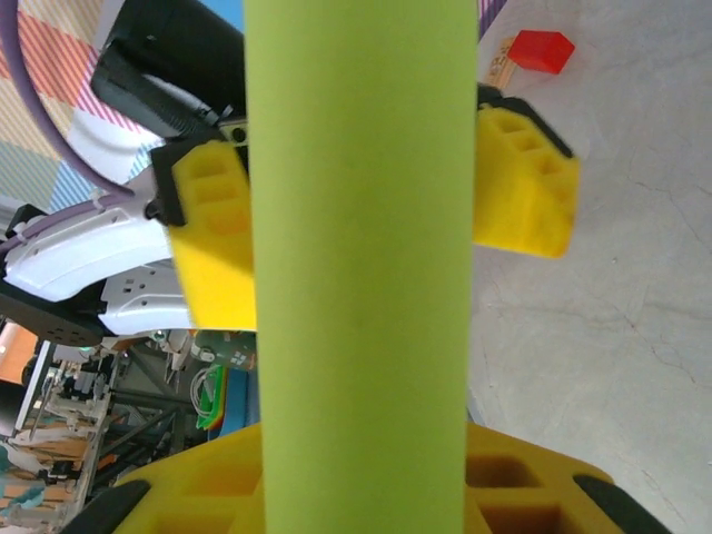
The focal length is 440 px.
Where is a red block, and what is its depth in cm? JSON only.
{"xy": [537, 50], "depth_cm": 44.4}
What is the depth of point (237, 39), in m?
0.222
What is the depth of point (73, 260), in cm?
34.4
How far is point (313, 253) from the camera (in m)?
0.048
